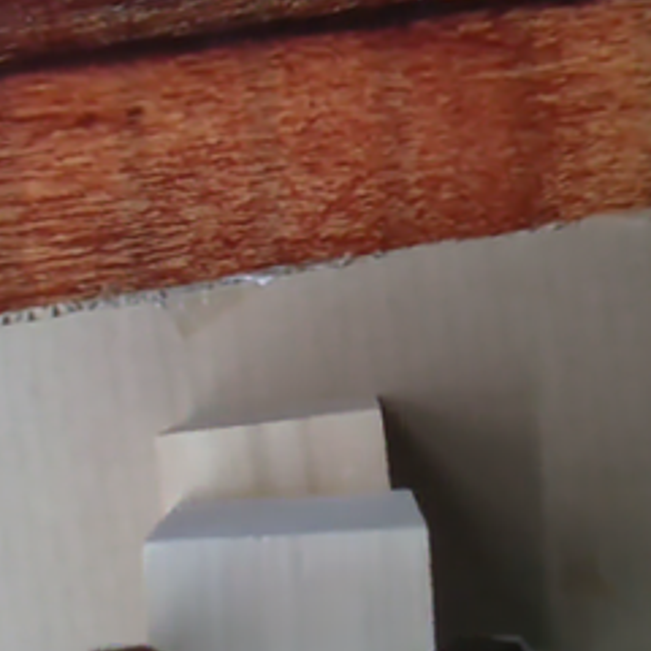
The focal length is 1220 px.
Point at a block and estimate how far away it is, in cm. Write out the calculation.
Pixel: (297, 454)
Opposite edges: (161, 470), (382, 446)
Size in pixels = sqrt((382 - 161)^2 + (470 - 446)^2) = 222 px
Real size ≈ 5.6 cm
Depth = focal length * real size / size in pixels = 1220 * 5.6 / 222 = 30.8 cm
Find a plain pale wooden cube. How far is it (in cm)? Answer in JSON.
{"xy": [313, 611], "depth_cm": 25.0}
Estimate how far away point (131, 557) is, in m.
0.367
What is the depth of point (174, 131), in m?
0.374
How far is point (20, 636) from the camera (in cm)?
36.6
